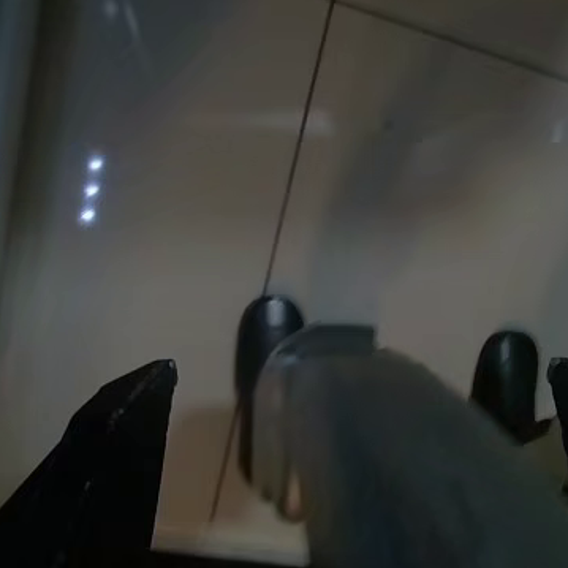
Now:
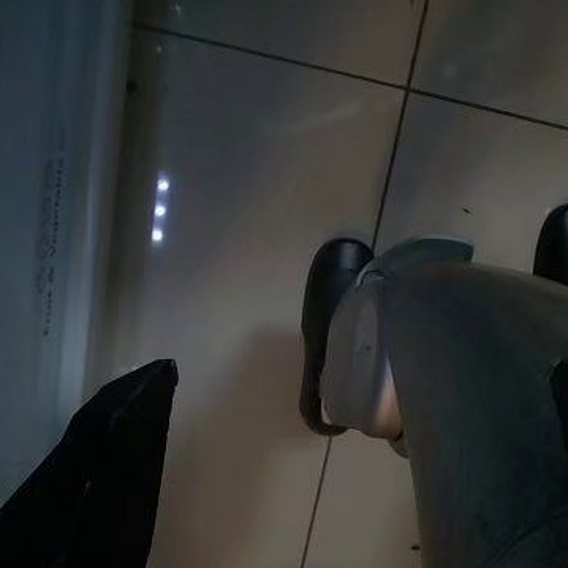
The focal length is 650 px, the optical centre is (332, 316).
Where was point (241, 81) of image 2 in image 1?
[166, 17]
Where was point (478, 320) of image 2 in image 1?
moved
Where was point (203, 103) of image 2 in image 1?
[127, 34]
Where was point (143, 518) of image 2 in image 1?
on the gripper
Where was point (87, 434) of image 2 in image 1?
on the gripper
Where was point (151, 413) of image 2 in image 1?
on the gripper
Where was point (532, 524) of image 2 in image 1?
on the gripper
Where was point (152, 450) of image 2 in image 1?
on the gripper
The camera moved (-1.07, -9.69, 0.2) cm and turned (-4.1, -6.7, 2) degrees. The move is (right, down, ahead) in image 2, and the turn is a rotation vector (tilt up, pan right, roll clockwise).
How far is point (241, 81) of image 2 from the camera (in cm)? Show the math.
Match in image 1: (166, 17)
Lens distortion: small
With the camera's turn undone = (166, 17) rotated by (4.1, 6.7, -2) degrees = (229, -29)
Shift in y = -29 − 81 = -110 px
Pixels from centre = -29 − 316 = -345 px
Depth = (focal length × move down − pixels from centre × move ahead) / shift = (650 × (-9.69) − (-345) × 0.2) / (-110) = (-6298.5 − (-69)) / (-110) = -6229.5 / (-110) = 56.6 cm
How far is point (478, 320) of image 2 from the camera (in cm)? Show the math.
Match in image 1: it moved, so can't triangulate
Estimated depth ≈ 18.7 cm
